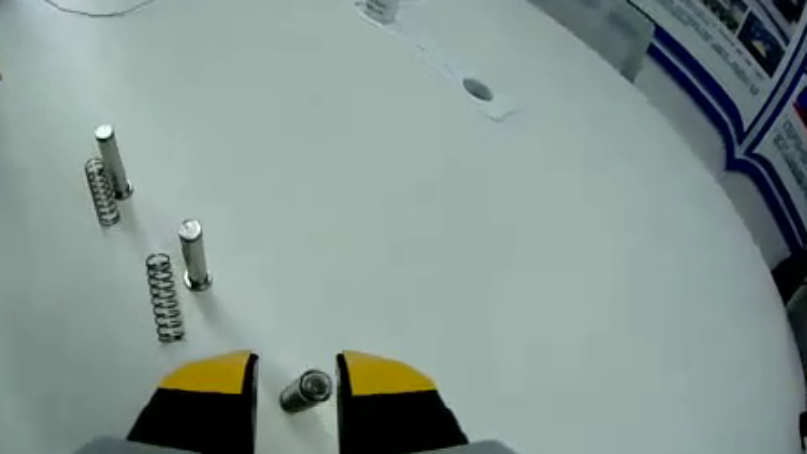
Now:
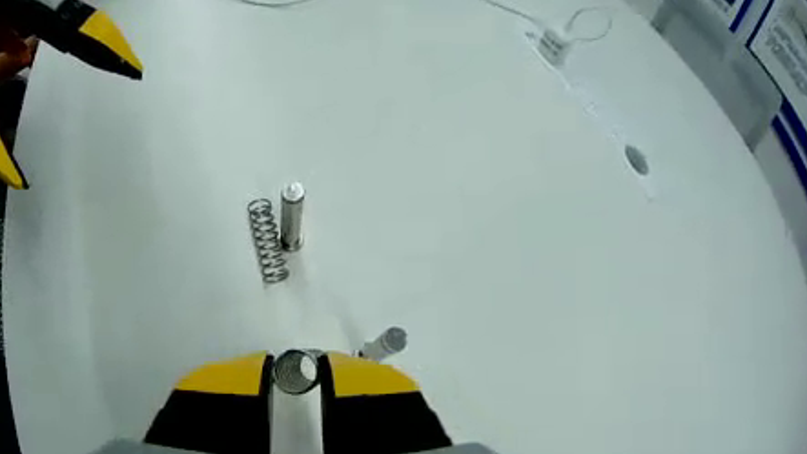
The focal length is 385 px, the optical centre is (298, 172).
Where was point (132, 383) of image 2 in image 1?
[2, 328]
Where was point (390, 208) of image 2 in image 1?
[208, 150]
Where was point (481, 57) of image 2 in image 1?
[303, 25]
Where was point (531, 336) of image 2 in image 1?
[365, 239]
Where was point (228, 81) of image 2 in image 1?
[74, 77]
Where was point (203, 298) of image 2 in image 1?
[53, 244]
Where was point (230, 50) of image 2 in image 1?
[76, 53]
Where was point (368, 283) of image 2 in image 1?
[191, 210]
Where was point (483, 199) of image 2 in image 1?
[299, 132]
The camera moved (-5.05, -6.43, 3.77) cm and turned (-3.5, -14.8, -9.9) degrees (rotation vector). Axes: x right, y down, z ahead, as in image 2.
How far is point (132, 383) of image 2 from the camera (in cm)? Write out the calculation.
Same point in image 1: (2, 328)
Lens distortion: too large to triangulate
Estimated depth: about 18.0 cm
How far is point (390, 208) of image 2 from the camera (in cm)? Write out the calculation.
Same point in image 1: (208, 150)
Lens distortion: small
Without the rotation = (208, 150) rotated by (3.5, 14.8, 9.9) degrees = (315, 121)
Disparity in y = 121 - 208 = -87 px
Pixels from centre = 121 - 172 = -51 px
Depth = (focal length * move down - pixels from centre * move ahead) / disparity = (385 * (-6.43) - (-51) * 3.77) / (-87) = (-2475.55 - (-192.27)) / (-87) = -2283.28 / (-87) = 26.2 cm
